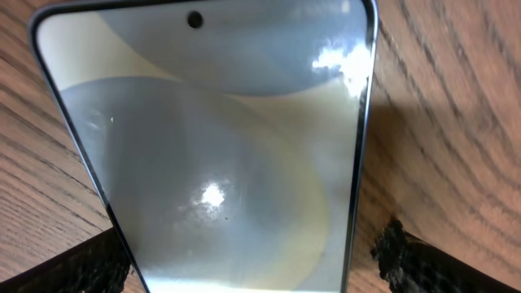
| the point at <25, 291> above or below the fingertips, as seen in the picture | Below. |
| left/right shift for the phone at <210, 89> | Left: 12 mm. |
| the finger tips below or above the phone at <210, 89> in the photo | Below. |
